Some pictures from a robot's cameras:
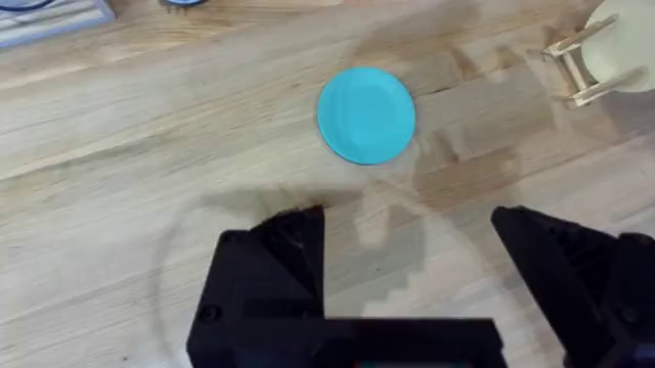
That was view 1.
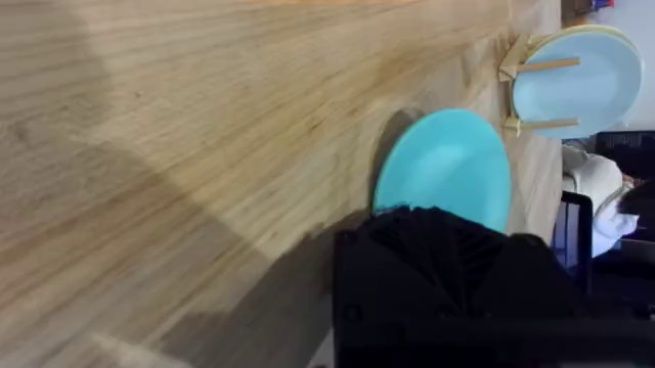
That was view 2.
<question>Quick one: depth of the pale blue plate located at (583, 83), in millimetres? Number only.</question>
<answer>386</answer>
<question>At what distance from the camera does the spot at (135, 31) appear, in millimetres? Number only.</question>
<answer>98</answer>
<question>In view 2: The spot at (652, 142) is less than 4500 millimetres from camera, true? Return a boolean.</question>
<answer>True</answer>
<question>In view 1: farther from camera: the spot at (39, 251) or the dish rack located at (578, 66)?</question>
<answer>dish rack located at (578, 66)</answer>
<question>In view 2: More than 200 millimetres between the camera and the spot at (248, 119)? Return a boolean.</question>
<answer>False</answer>
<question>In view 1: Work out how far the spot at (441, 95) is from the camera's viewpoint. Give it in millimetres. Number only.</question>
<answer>453</answer>
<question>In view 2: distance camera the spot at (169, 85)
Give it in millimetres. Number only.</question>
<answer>106</answer>
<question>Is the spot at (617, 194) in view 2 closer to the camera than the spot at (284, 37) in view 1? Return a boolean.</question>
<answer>False</answer>
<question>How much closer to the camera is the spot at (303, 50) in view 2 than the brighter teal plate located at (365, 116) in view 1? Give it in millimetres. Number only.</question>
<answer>281</answer>
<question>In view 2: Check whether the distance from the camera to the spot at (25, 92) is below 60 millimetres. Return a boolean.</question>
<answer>False</answer>
